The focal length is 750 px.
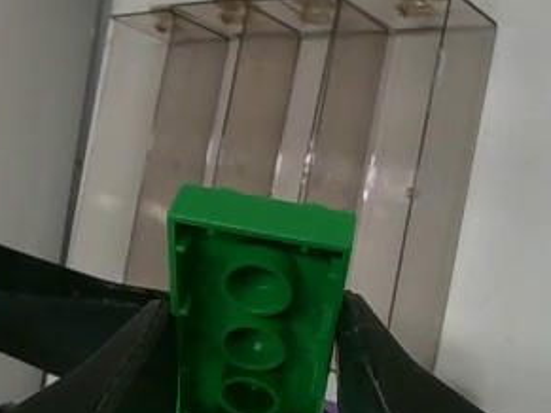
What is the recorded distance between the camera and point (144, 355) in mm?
111

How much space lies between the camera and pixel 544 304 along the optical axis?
1.352 feet

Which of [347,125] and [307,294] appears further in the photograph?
[347,125]

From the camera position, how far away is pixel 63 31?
0.832 m

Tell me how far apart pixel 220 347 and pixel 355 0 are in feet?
1.219

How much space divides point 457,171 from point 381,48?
10.9cm

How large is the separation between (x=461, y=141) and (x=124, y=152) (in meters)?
0.340

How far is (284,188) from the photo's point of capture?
0.552 m

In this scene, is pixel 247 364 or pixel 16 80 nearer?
pixel 247 364

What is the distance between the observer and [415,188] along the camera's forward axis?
47.9 centimetres

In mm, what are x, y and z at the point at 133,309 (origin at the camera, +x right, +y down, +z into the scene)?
(-39, 28, 205)

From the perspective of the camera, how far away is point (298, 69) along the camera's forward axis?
22.11 inches

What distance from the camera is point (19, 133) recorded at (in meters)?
0.793

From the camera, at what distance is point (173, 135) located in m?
0.644

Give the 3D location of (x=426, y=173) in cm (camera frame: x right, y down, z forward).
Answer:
(9.6, -2.1, 47.5)

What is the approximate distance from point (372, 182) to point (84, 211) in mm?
329

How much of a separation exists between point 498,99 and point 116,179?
1.219ft

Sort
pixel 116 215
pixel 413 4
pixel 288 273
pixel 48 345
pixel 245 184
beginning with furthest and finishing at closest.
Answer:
pixel 116 215 → pixel 245 184 → pixel 413 4 → pixel 48 345 → pixel 288 273

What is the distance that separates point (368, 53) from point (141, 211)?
0.824ft

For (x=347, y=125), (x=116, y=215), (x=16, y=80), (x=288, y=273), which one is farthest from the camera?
(x=16, y=80)

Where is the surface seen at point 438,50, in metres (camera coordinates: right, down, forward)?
(0.104, -0.100, 0.479)

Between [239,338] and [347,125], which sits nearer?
[239,338]

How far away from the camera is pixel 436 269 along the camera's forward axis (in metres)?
0.459
